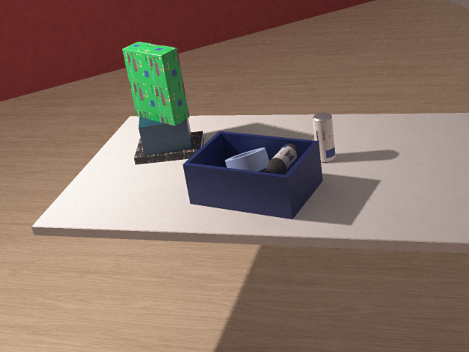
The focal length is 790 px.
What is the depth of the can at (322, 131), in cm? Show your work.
Actual size ~ 14.0 cm
Opposite edges: (321, 112), (326, 162)
Apparent size = sqrt((326 - 321)**2 + (162 - 112)**2) = 50 px
Depth = focal length * actual size / apparent size = 790 * 14.0 / 50 = 221.2 cm
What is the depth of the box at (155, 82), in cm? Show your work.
Actual size ~ 23.1 cm
Opposite edges: (148, 43), (164, 122)
Apparent size = sqrt((164 - 148)**2 + (122 - 43)**2) = 81 px
Depth = focal length * actual size / apparent size = 790 * 23.1 / 81 = 225.3 cm
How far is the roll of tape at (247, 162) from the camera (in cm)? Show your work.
Actual size ~ 9.7 cm
Opposite edges: (232, 168), (267, 156)
Apparent size = sqrt((267 - 232)**2 + (168 - 156)**2) = 37 px
Depth = focal length * actual size / apparent size = 790 * 9.7 / 37 = 207.1 cm
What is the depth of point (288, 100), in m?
4.502
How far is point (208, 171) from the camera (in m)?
2.018
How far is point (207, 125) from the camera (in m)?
2.532
